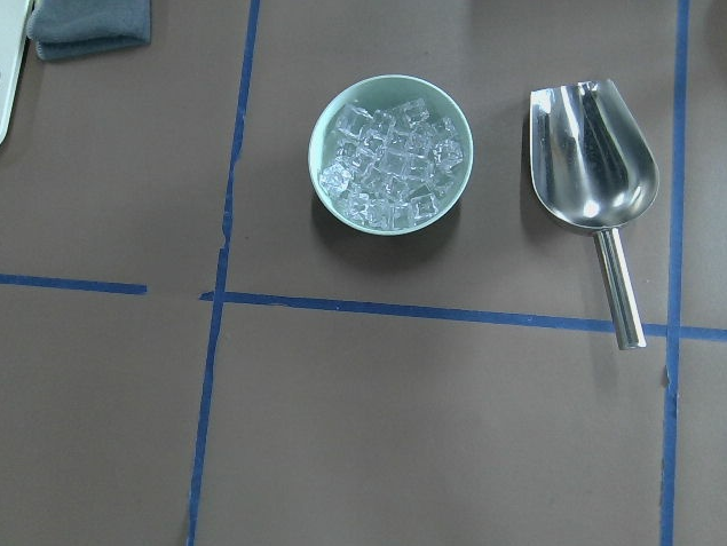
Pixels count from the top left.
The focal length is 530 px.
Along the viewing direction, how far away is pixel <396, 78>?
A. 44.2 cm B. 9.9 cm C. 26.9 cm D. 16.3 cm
A
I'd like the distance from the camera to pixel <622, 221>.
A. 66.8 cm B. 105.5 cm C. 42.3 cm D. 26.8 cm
C
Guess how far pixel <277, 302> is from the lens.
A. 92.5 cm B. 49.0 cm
B
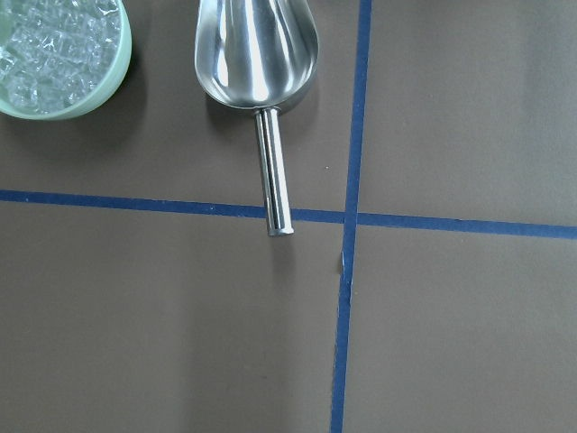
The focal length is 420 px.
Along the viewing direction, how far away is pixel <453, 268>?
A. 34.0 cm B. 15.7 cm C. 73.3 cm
A
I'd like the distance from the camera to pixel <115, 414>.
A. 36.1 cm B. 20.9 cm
A
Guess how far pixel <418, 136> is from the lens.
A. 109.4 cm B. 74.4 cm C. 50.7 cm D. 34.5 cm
D
